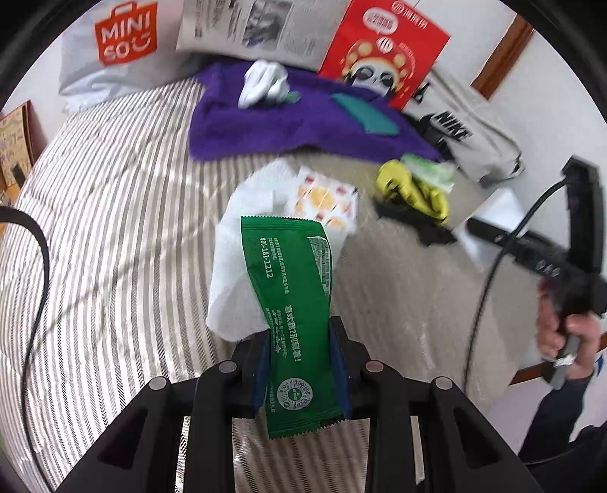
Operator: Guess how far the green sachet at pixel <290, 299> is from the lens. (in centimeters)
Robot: Maybe 11.7 centimetres.
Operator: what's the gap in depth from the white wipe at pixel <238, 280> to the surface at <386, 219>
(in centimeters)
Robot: The surface at <386, 219> is 10.8 centimetres farther back.
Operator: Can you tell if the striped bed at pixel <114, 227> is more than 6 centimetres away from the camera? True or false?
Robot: True
